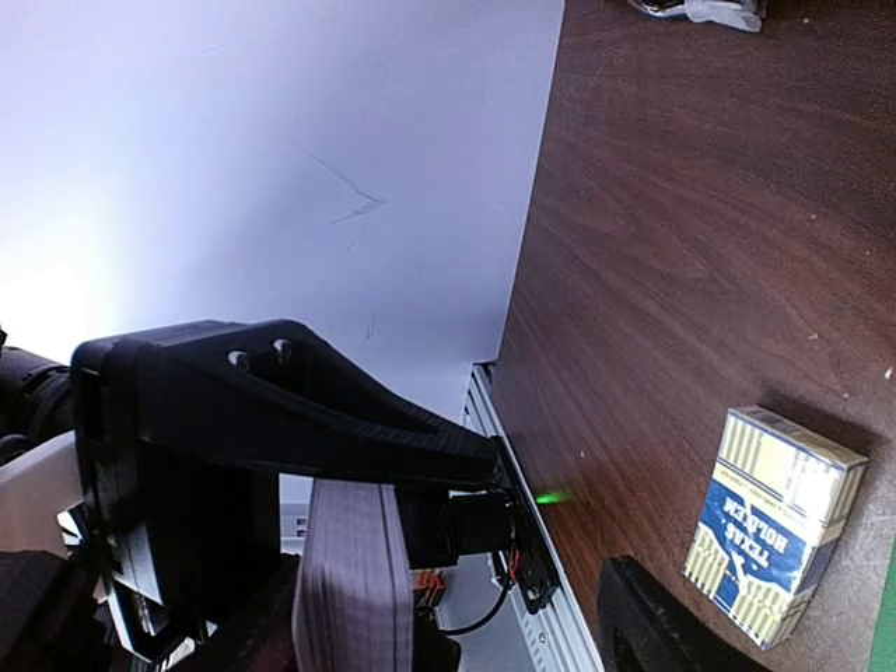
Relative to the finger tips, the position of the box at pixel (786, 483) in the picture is higher.
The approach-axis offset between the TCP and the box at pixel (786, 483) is 4.9 cm.
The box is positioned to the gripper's right.
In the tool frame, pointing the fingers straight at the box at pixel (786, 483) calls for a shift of 12.7 cm to the right and 2.6 cm down.
